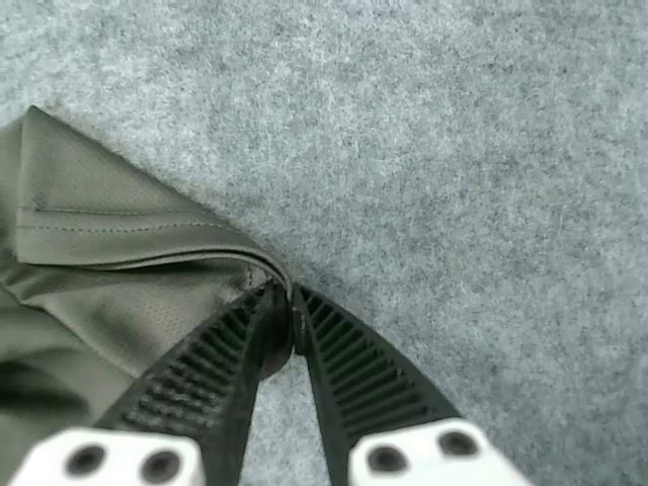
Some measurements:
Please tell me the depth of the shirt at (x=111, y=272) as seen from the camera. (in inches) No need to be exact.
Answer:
6 inches from the camera.
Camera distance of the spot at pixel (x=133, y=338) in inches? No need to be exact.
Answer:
About 5 inches from the camera.
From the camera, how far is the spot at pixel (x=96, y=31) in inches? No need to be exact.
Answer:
Maybe 6 inches.
